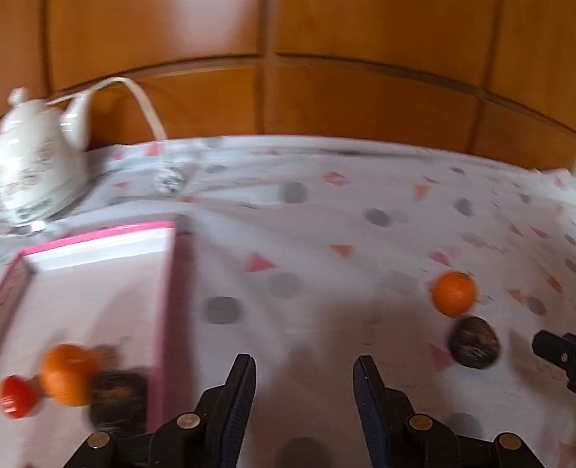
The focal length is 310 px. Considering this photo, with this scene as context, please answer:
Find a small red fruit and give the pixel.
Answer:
[18,396]

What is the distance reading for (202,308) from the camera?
0.707ft

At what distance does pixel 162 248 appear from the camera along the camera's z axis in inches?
10.36

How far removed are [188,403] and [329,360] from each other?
0.307 ft

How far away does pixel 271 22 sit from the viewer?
38.0 cm

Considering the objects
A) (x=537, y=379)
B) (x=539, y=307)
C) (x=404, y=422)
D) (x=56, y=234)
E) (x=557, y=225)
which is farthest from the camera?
(x=557, y=225)

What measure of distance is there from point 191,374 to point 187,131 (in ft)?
1.317

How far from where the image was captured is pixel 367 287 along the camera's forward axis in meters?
0.247

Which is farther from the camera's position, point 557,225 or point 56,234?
point 557,225

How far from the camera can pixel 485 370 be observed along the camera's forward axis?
0.176m

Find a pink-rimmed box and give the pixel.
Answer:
(165,313)

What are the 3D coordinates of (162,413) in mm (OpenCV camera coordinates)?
(-63, 85, 123)

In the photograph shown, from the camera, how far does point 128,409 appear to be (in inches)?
4.73

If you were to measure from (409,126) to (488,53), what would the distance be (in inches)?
8.75

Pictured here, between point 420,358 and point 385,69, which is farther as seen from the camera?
point 385,69

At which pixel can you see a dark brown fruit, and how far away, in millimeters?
[474, 343], 178 millimeters

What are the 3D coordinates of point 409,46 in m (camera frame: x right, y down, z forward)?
(0.185, -0.310, 0.400)

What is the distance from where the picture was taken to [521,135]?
48.1 cm

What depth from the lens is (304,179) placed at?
1.199 ft

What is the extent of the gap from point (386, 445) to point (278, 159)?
1.371ft

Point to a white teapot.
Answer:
[33,165]
